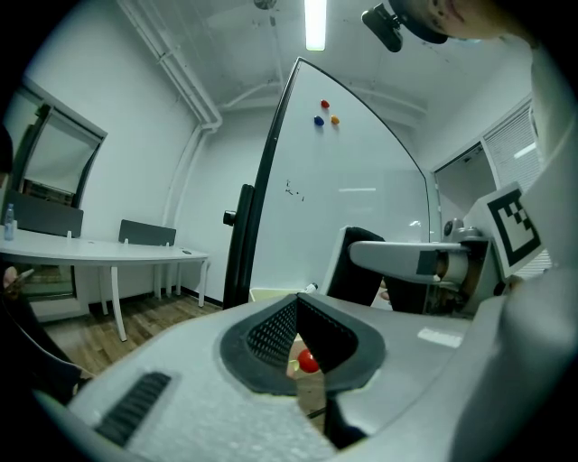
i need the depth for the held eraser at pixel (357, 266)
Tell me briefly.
The held eraser at pixel (357, 266) lies at roughly 12.8 cm from the camera.
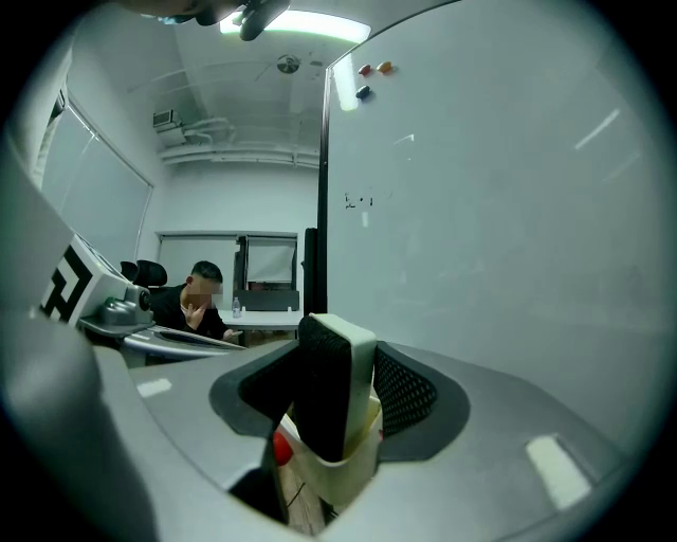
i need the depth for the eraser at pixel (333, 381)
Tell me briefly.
The eraser at pixel (333, 381) lies at roughly 8.6 cm from the camera.
